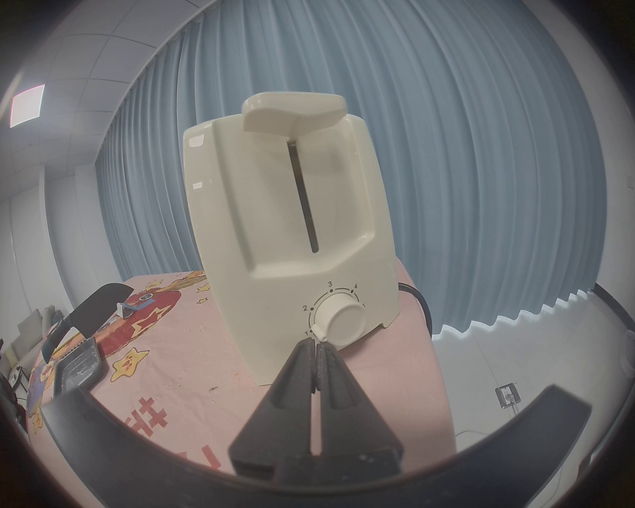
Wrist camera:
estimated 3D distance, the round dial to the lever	95 mm.
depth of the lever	55 mm.
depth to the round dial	85 mm.
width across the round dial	30 mm.
